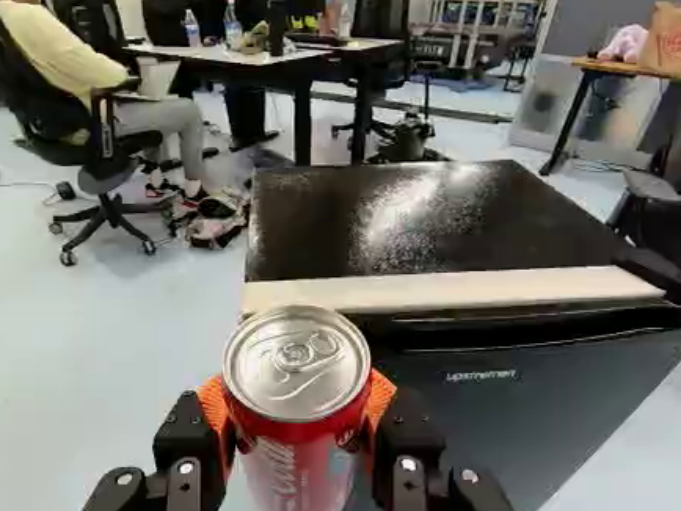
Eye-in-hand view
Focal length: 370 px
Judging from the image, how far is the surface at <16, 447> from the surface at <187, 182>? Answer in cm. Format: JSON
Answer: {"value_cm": 158}
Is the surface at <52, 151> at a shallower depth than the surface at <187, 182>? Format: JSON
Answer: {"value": true}
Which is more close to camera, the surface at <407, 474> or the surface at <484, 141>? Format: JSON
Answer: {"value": "surface at <407, 474>"}
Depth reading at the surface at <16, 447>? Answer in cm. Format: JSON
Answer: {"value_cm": 93}
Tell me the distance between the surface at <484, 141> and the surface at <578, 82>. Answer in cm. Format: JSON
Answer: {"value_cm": 73}
